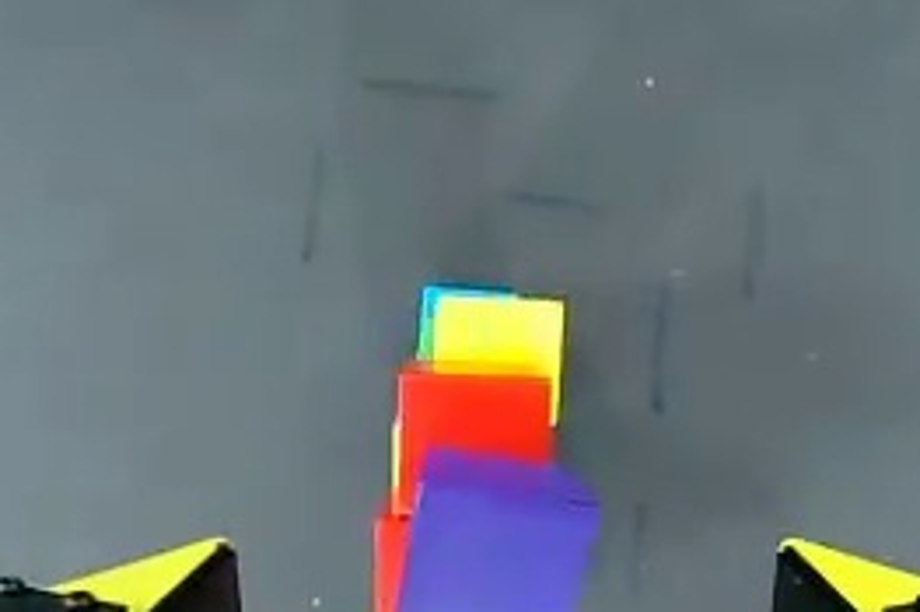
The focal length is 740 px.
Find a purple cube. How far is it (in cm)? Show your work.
Position in the image: (498, 529)
Edge pixels: (412, 544), (584, 573)
Span in pixels = sqrt((584 - 412)^2 + (573 - 544)^2) = 174 px
Real span ≈ 3.1 cm
Depth = focal length * real span / span in pixels = 740 * 3.1 / 174 = 13.2 cm
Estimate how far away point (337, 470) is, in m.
0.254
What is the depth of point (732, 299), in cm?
26.6
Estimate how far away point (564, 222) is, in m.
0.262
